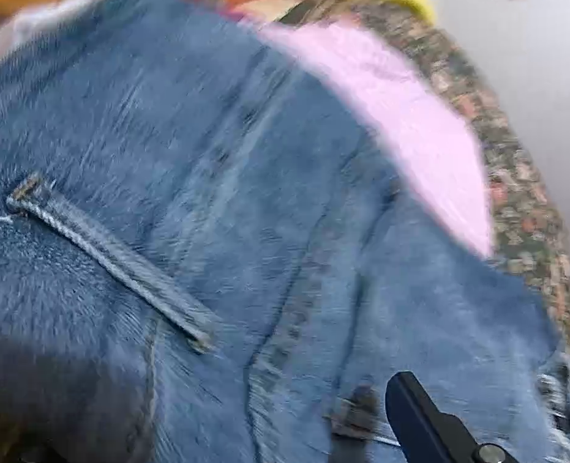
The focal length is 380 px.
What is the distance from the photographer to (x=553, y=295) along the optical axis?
46.2 centimetres

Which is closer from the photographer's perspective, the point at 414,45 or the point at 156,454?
the point at 156,454

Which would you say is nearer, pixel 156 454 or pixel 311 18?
pixel 156 454

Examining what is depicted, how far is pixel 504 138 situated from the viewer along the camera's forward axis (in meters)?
0.675

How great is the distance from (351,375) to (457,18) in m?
1.613

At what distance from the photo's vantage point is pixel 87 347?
7.7 centimetres

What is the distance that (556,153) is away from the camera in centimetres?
145.4

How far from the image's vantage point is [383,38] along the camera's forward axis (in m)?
0.567

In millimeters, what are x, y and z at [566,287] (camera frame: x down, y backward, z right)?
(80, -526, 501)

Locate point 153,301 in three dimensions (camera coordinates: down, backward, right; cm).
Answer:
(1.8, -9.4, -3.4)

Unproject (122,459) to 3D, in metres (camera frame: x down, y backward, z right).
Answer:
(0.053, -0.071, -0.038)

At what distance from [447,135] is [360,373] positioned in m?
0.345

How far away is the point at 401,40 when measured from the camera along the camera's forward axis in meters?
0.592

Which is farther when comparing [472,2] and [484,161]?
[472,2]

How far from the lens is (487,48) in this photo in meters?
1.279

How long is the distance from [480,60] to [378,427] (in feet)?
5.479

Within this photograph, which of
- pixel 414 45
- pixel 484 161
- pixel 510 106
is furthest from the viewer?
pixel 510 106

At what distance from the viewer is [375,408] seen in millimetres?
118

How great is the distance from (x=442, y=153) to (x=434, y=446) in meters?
0.322

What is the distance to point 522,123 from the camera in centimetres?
144.2

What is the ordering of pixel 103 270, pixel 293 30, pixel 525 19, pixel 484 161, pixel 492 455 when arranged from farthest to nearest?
pixel 525 19
pixel 484 161
pixel 293 30
pixel 103 270
pixel 492 455

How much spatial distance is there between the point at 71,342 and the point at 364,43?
0.365 m

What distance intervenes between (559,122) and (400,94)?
157.2 cm
